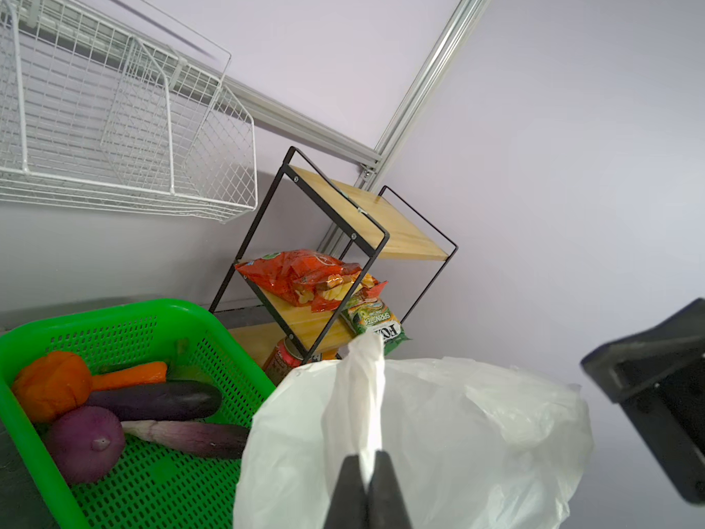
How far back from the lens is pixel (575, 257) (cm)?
65.0 cm

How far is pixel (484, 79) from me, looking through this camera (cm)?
73.1 cm

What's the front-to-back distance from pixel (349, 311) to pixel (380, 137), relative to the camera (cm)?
22.4 cm

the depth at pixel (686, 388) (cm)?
17.6 cm

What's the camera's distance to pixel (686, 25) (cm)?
56.6 cm

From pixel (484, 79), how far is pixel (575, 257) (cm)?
38.7 cm

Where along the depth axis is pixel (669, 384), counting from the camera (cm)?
18.1 cm

